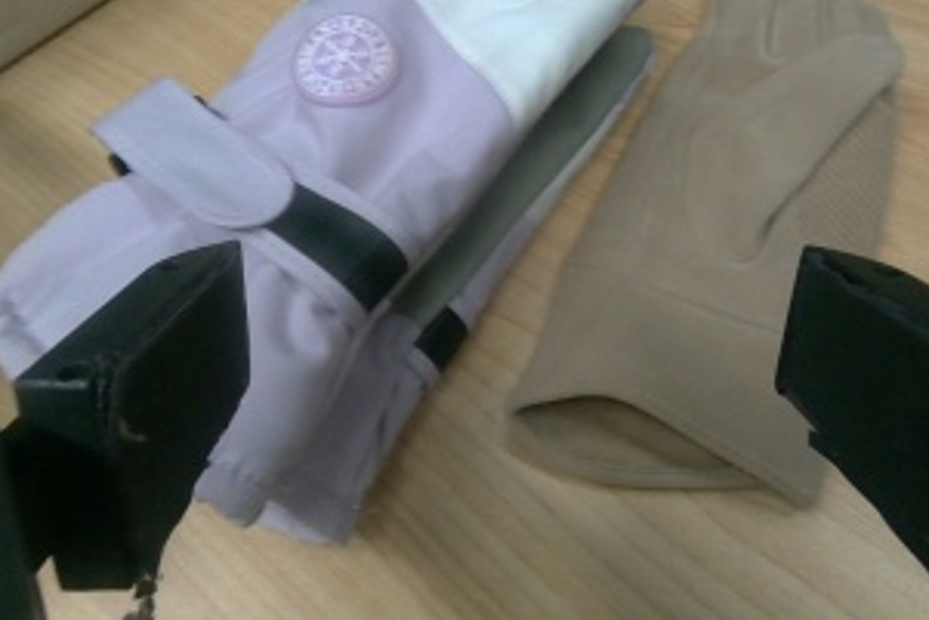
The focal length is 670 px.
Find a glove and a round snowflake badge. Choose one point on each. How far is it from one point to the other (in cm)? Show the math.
Glove: pixel (646, 405), depth ≈ 17.7 cm
Round snowflake badge: pixel (344, 60), depth ≈ 18.2 cm
Offset across the image ≈ 12.3 cm
Depth offset = 18.2 - 17.7 = 0.5 cm
Distance = √(offset across the image² + depth offset²) = √(12.3² + 0.5²) = 12.3 cm
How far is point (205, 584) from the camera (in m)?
0.182
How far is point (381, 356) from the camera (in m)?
0.184
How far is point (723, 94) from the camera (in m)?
0.243
